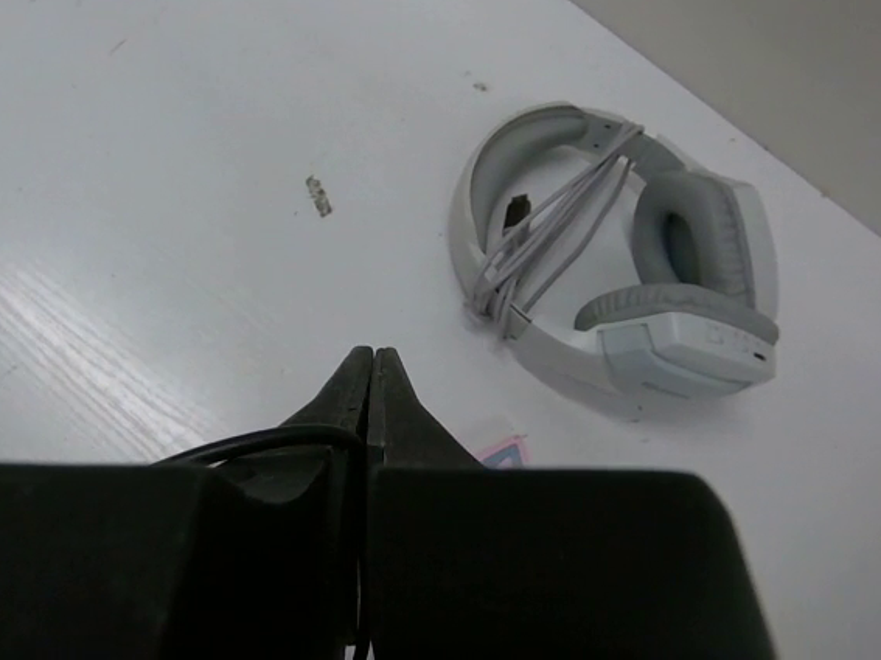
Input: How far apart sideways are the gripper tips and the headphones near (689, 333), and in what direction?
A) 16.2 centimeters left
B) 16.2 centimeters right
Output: B) 16.2 centimeters right
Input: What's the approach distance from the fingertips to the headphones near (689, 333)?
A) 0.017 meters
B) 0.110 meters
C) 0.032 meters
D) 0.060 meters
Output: B) 0.110 meters
